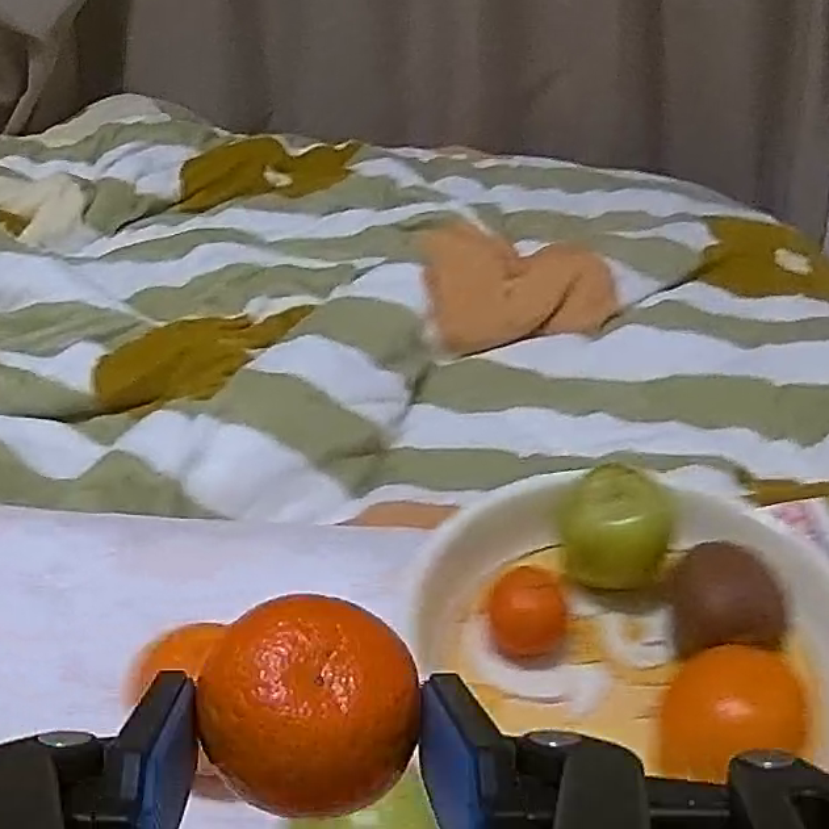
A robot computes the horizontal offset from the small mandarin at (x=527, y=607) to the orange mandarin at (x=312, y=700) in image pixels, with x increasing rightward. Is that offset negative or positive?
negative
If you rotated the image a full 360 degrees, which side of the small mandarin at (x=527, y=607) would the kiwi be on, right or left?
right
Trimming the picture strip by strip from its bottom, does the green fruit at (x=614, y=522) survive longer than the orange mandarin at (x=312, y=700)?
yes
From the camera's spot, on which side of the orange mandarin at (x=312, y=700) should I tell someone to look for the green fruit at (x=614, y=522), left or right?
right
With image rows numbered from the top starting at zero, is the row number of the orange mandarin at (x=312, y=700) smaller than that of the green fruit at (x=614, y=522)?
no
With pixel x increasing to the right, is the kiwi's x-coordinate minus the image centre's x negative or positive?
positive
